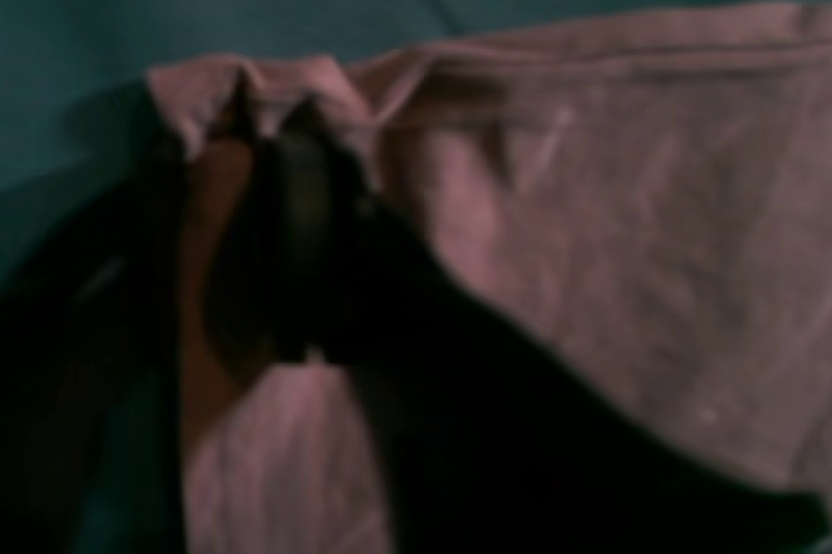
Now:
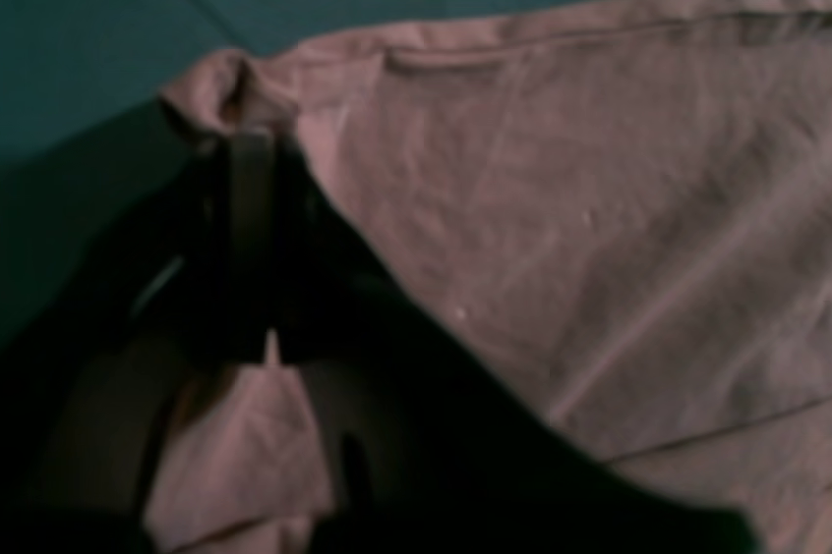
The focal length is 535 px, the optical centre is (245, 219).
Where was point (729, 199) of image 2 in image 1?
out of view
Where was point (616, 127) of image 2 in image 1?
out of view
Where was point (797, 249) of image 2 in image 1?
out of view
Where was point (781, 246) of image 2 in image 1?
out of view
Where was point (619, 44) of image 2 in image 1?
out of view
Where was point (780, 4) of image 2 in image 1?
out of view
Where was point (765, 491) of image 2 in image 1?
out of view
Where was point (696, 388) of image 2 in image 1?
out of view
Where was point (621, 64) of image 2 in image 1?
out of view
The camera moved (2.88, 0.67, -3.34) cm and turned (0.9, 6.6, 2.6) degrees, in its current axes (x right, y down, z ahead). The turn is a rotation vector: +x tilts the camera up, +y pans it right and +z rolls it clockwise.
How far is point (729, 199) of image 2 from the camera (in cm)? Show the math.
In image 1: out of view, so can't triangulate
Depth by eye ≈ 17.2 cm
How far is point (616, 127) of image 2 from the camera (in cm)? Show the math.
In image 1: out of view, so can't triangulate
Depth by eye ≈ 16.5 cm
